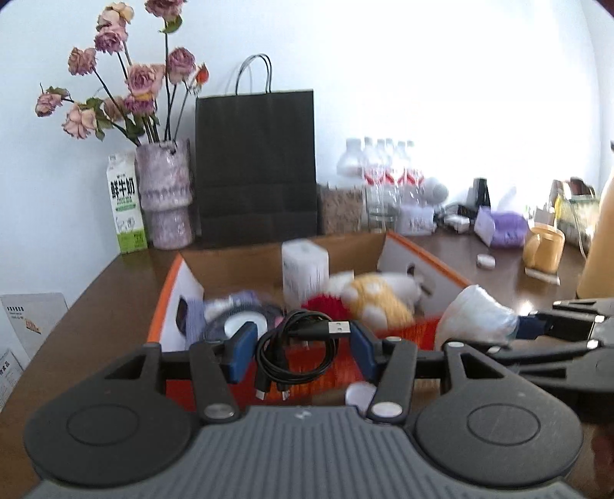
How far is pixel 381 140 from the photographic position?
2.209 ft

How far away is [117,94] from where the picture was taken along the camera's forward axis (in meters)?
0.526

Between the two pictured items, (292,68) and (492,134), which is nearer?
(292,68)

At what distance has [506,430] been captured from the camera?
0.042 m

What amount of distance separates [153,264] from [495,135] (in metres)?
1.039

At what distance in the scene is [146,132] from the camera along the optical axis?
0.489 m

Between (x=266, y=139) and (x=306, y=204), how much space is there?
0.533ft

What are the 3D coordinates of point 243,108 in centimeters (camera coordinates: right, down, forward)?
(-12.6, -31.0, 53.2)

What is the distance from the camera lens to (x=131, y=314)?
1.207 feet

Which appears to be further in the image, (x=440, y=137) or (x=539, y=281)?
(x=440, y=137)

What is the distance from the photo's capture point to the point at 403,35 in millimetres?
580

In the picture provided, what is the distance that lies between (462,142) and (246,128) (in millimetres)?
631

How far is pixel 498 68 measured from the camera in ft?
2.076

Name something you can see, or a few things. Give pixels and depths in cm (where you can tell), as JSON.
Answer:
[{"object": "white carton", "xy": [305, 269], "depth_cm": 33.4}, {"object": "coiled black USB cable", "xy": [307, 326]}, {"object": "milk carton", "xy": [125, 204], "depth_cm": 56.0}, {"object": "small white disc", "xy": [486, 262], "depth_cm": 48.2}, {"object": "black paper bag", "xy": [255, 165], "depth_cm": 57.3}, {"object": "purple pack", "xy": [507, 227], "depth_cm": 56.5}]

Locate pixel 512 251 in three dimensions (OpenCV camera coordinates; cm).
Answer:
(49.2, -1.1, 54.4)

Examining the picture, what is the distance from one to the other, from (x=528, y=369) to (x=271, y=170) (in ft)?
1.848

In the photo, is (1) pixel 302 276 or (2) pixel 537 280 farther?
(2) pixel 537 280

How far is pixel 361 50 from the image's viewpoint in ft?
1.937
